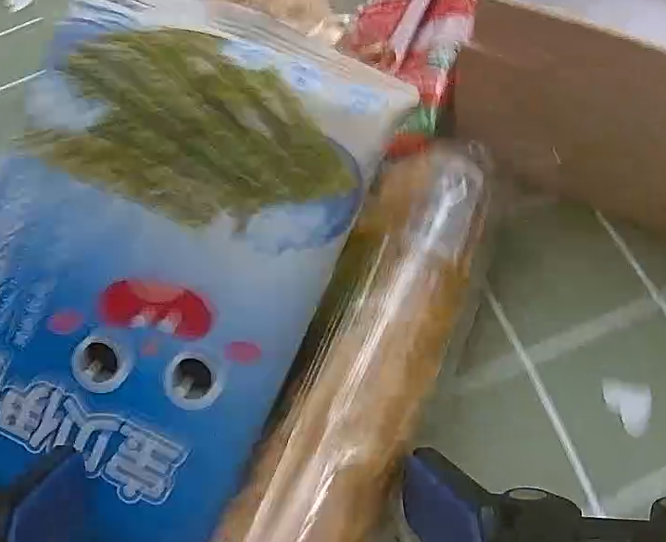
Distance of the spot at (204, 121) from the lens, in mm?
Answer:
The spot at (204, 121) sits about 155 millimeters away.
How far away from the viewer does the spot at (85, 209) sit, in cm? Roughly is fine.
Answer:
The camera is 15 centimeters from the spot at (85, 209).
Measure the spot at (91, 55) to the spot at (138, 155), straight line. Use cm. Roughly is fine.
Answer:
Approximately 3 centimeters.
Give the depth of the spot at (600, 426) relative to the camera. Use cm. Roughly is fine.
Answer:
Roughly 18 centimeters.
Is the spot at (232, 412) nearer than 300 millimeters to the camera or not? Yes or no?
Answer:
yes
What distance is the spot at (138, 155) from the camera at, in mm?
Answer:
155 millimeters, roughly.
